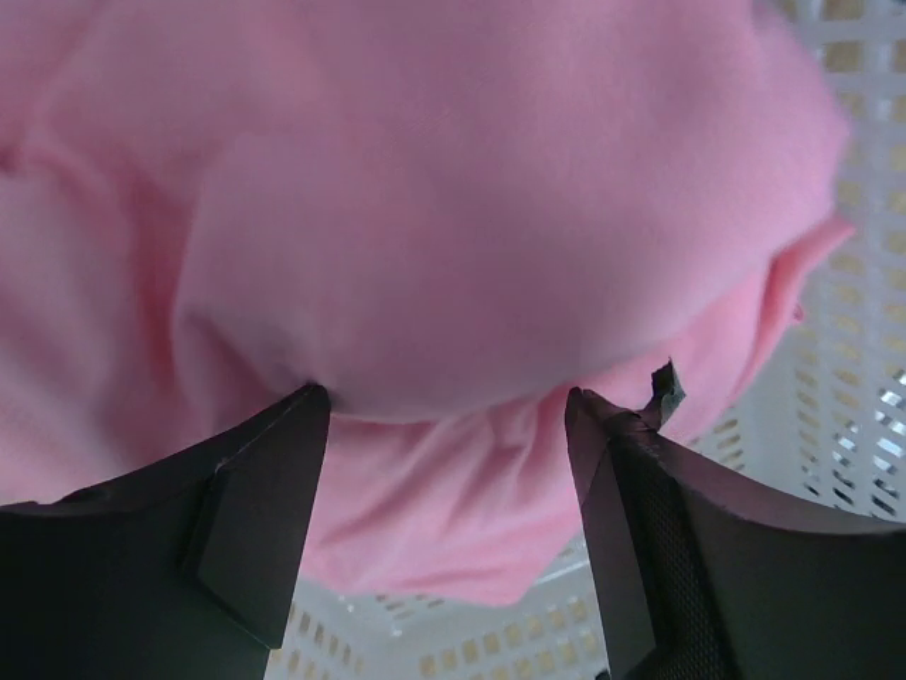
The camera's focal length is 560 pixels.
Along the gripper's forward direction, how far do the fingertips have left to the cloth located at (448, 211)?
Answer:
Approx. 0.021 m.
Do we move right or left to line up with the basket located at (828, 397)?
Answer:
From what I can see, right.
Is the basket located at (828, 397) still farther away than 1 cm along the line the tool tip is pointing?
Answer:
Yes.
